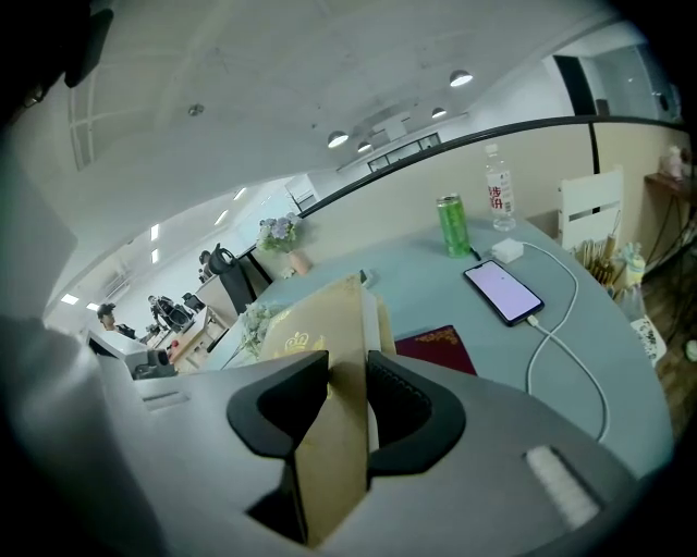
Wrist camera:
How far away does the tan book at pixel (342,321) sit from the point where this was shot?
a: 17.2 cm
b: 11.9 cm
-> b
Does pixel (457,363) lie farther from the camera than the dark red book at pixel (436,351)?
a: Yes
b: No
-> b
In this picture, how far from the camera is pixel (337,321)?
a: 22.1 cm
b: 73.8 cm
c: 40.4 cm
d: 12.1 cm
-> d
